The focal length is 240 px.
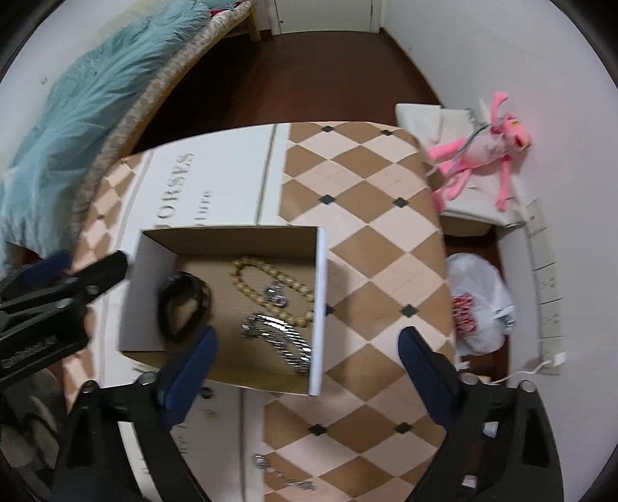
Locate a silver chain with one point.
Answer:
(260, 461)

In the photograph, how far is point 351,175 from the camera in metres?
0.267

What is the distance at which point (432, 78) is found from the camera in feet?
2.649

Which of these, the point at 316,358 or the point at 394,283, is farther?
the point at 394,283

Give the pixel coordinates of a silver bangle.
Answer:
[278,336]

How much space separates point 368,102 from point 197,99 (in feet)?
3.251

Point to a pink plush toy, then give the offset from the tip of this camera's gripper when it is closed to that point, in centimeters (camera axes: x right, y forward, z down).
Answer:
(483, 151), offset (47.7, 33.3, -33.9)

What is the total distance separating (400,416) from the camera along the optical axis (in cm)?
18.2

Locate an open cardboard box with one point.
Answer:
(321, 278)

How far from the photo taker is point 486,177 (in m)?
0.524

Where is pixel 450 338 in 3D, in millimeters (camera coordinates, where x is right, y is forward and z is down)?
(145, 201, 77)

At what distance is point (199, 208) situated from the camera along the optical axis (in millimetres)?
273

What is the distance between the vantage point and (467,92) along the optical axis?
57.1 cm

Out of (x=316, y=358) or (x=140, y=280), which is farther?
(x=140, y=280)

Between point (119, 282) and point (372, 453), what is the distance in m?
0.259

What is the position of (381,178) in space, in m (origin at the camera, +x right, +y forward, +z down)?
(0.089, 0.263, -0.100)

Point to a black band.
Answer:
[184,305]

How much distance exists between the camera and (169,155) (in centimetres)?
31.5

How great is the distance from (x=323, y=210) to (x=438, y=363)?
20.7cm

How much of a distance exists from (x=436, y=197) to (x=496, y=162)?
0.959 ft

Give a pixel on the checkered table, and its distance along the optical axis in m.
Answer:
(371, 193), 0.258 m

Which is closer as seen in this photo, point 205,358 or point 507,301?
point 205,358

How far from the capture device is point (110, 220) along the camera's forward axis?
0.290m
